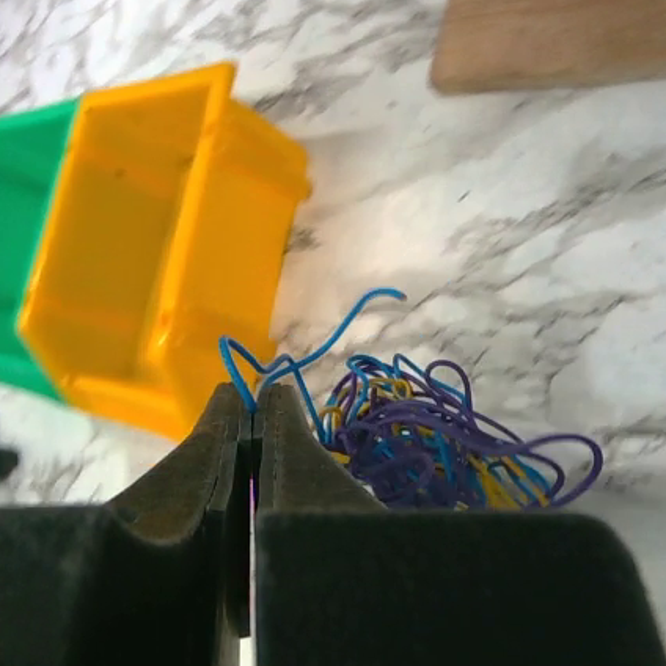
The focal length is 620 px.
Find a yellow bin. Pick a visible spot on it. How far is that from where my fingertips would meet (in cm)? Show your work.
Where the fingertips would meet: pixel (260, 397), depth: about 14.9 cm
Yellow bin: pixel (101, 289), depth: about 36.3 cm
Forward = object depth - fingertip depth = 36.3 - 14.9 = 21.4 cm
Right of the fingertips: about -10.2 cm
Down from the fingertips: about -3.5 cm
Straight-line distance = sqrt(forward^2 + right^2 + down^2) = sqrt(21.4^2 + (-10.2)^2 + (-3.5)^2) = 24.0 cm
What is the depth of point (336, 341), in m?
0.30
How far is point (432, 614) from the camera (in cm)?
3.0
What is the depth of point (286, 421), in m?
0.11
